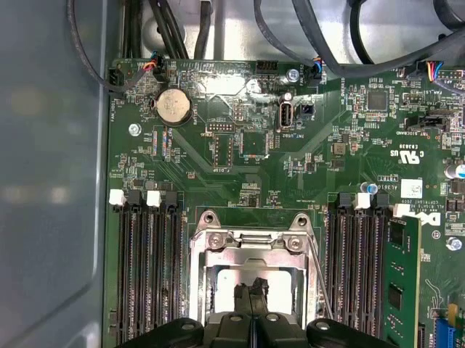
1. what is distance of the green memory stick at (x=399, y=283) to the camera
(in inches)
I'd say 6.1 inches.
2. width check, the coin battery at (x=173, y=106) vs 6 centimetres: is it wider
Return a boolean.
False
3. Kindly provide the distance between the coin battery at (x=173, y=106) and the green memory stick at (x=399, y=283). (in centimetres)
I get 16.0 centimetres.
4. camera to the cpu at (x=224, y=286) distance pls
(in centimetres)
Maybe 16.5 centimetres.
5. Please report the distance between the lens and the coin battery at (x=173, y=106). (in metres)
The camera is 0.169 metres from the coin battery at (x=173, y=106).
